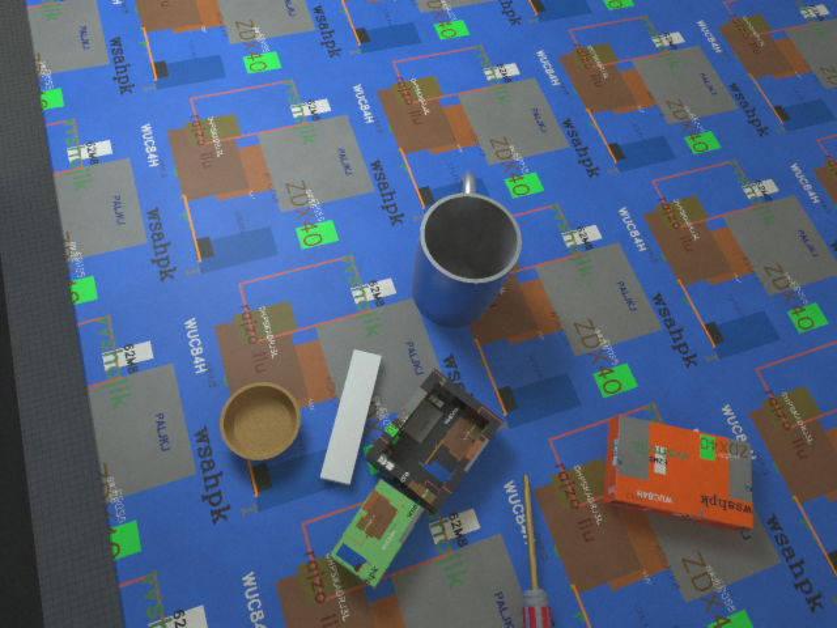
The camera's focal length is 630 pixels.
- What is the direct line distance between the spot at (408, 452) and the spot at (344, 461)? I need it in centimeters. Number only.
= 4.6
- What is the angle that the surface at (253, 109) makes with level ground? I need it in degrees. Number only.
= 0
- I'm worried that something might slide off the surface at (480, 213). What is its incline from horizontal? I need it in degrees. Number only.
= 90
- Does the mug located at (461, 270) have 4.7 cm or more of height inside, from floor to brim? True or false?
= True.
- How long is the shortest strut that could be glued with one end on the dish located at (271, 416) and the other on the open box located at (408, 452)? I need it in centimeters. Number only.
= 5.0
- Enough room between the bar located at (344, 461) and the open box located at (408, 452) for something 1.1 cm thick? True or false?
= False.
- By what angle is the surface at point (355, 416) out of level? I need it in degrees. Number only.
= 0
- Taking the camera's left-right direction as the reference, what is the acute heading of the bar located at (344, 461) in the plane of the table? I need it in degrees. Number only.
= 78
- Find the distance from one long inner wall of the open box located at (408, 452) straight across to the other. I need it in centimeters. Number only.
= 4.8
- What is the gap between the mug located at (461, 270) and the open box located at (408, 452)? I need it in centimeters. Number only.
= 4.3
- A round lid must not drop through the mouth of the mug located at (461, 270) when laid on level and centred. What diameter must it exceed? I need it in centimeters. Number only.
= 6.5
